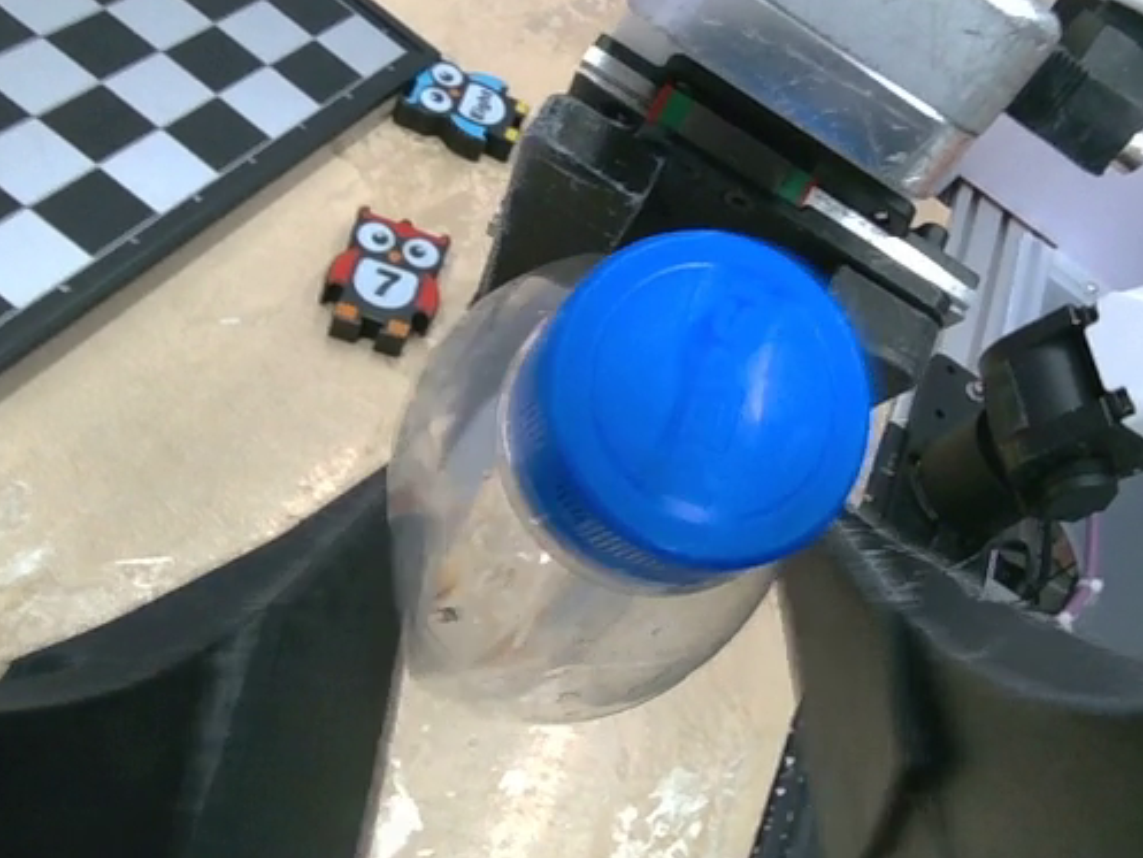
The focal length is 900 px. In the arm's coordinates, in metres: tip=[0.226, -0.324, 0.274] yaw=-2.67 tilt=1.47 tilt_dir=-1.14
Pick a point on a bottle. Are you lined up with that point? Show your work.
Bottle: at (638, 426)
Going straight down, the gripper lands at: (367, 762)
Error right in the image ≈ -0.019 m, ignoring height (the point only appears right of the landing spot because of the viewpoint)
Error up in the image ≈ -0.029 m, ignoring height (the point only appears above the landing spot because of the viewpoint)
Image right, in the arm's axes = (cos(yaw), sin(yaw)) = (cos(-2.67), sin(-2.67)) = (-0.891, -0.454)
Image up, in the arm's axes = (-sin(yaw), cos(yaw)) = (0.454, -0.891)
Move = error right · image right + error up · image up = -0.019 · (-0.891, -0.454) + (-0.029) · (0.454, -0.891) = (0.004, 0.034) m
Target = tip + move = (0.226, -0.324) + (0.004, 0.034) = (0.230, -0.290) m
Distance to move = √(0.004² + 0.034²) = 0.034 m
Lined up (within 0.02 m)? 0.034 ≥ 0.02, so no
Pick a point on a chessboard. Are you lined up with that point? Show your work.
Chessboard: at (120, 54)
Going straight down, the gripper lands at: (367, 762)
Error right in the image ≈ -0.175 m
Error up in the image ≈ 0.299 m
Image right, in the arm's axes = (cos(yaw), sin(yaw)) = (cos(-2.67), sin(-2.67)) = (-0.891, -0.454)
Image up, in the arm's axes = (-sin(yaw), cos(yaw)) = (0.454, -0.891)
Move = error right · image right + error up · image up = -0.175 · (-0.891, -0.454) + 0.299 · (0.454, -0.891) = (0.292, -0.187) m
Target = tip + move = (0.226, -0.324) + (0.292, -0.187) = (0.518, -0.511) m
Distance to move = √(0.292² + (-0.187)²) = 0.347 m
Lined up (within 0.02 m)? 0.347 ≥ 0.02, so no
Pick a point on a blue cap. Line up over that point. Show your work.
Blue cap: at (688, 419)
Going straight down, the gripper lands at: (367, 762)
Error right in the image ≈ -0.015 m, ignoring height (the point only appears right of the landing spot because of the viewpoint)
Error up in the image ≈ -0.028 m, ignoring height (the point only appears above the landing spot because of the viewpoint)
Image right, in the arm's axes = (cos(yaw), sin(yaw)) = (cos(-2.67), sin(-2.67)) = (-0.891, -0.454)
Image up, in the arm's axes = (-sin(yaw), cos(yaw)) = (0.454, -0.891)
Move = error right · image right + error up · image up = -0.015 · (-0.891, -0.454) + (-0.028) · (0.454, -0.891) = (0.001, 0.032) m
Target = tip + move = (0.226, -0.324) + (0.001, 0.032) = (0.227, -0.292) m
Distance to move = √(0.001² + 0.032²) = 0.032 m
Lined up before the move (within 0.02 m)? 0.032 ≥ 0.02, so no
